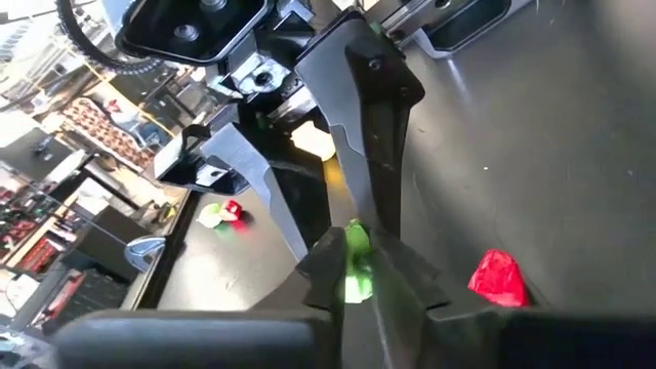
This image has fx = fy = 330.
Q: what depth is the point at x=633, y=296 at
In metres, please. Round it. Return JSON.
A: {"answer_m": 0.15}
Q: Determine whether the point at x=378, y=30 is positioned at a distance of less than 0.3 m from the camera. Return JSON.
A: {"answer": true}
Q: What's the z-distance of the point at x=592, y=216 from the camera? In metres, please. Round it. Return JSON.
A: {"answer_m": 0.18}
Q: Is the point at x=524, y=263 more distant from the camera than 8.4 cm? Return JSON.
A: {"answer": true}
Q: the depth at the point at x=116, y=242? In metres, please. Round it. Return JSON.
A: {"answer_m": 3.06}
